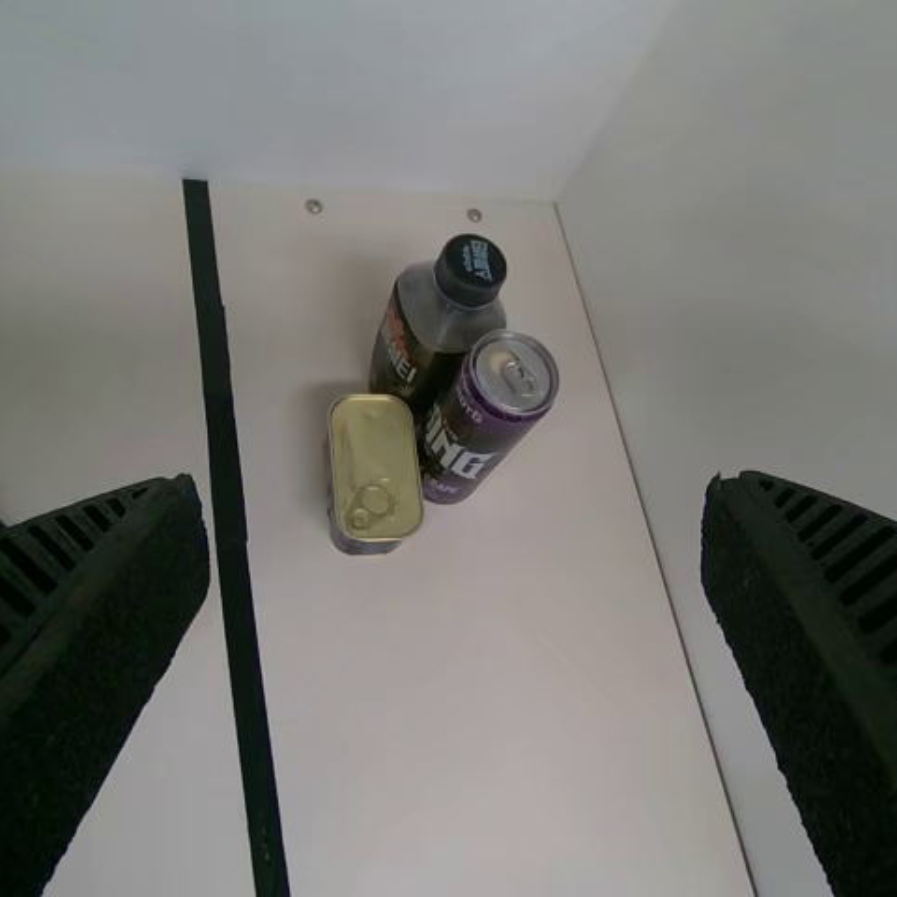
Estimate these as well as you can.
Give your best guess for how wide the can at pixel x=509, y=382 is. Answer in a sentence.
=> The real-world width of the can at pixel x=509, y=382 is close to 5.0 cm.
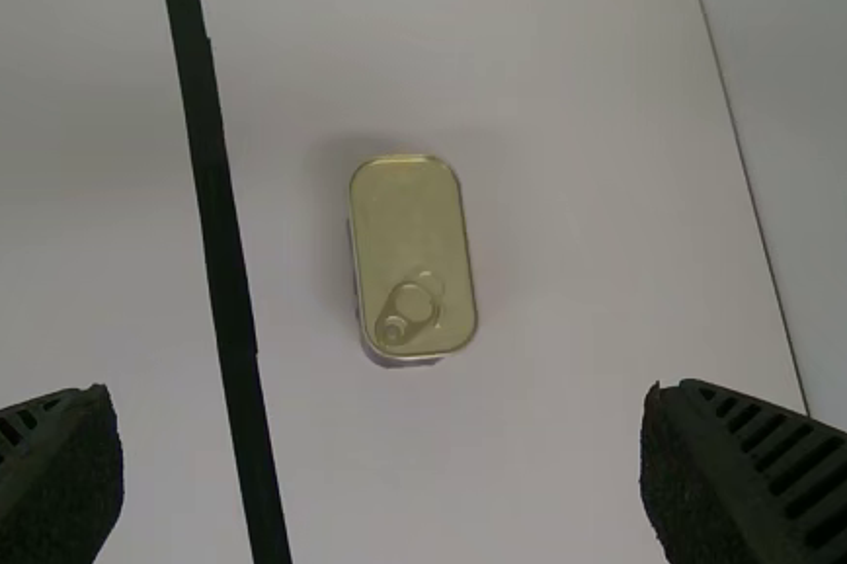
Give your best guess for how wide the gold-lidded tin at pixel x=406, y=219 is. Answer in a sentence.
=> The real-world width of the gold-lidded tin at pixel x=406, y=219 is close to 5.4 cm.
